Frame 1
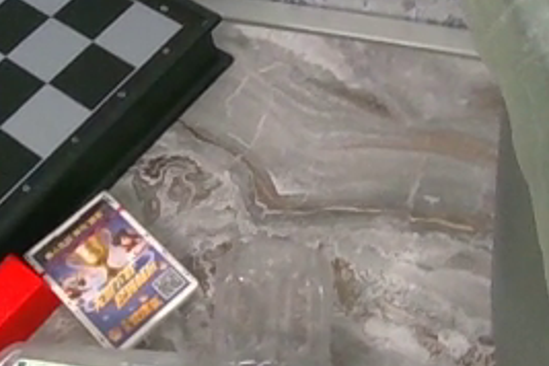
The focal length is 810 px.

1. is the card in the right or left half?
left
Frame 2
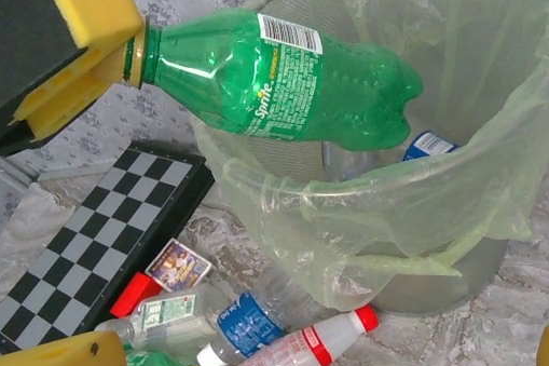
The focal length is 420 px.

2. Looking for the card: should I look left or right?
left
